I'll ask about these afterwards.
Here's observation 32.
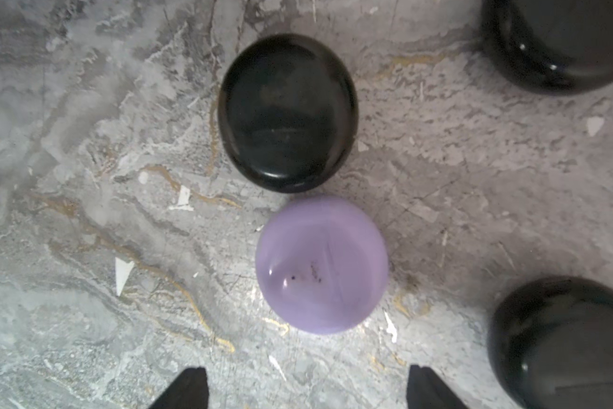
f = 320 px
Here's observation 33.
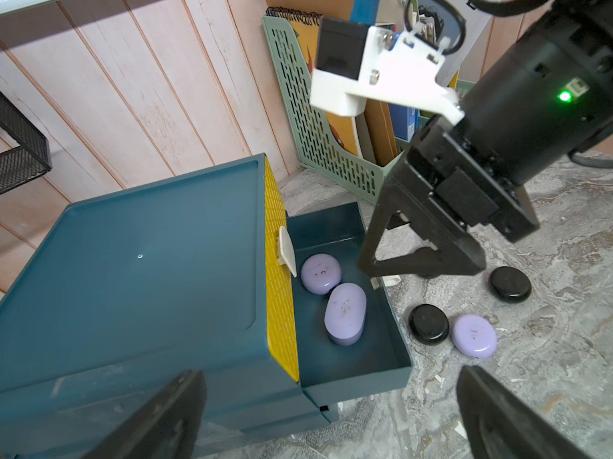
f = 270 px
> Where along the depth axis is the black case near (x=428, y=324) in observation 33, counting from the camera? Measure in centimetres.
33.2 centimetres.
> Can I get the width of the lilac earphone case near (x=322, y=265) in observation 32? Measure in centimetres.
4.9 centimetres.
